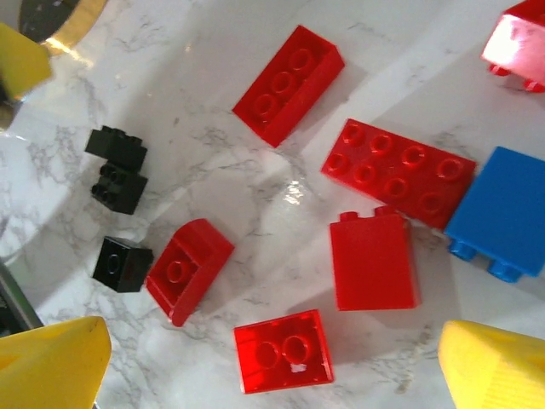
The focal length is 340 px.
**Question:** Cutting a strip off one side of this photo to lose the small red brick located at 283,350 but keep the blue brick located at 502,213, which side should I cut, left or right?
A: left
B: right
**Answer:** A

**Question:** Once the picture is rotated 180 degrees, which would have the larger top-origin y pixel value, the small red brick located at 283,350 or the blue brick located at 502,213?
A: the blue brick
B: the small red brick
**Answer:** A

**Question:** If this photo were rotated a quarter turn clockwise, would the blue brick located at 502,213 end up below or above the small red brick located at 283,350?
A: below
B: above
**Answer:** A

